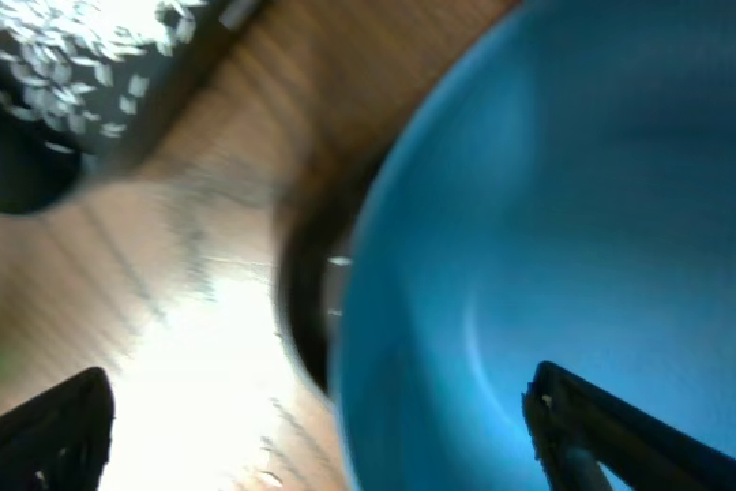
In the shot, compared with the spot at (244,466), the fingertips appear higher.
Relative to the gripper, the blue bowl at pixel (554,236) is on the right.
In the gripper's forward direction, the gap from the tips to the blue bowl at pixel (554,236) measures 2.3 inches.
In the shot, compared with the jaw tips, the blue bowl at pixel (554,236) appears higher.
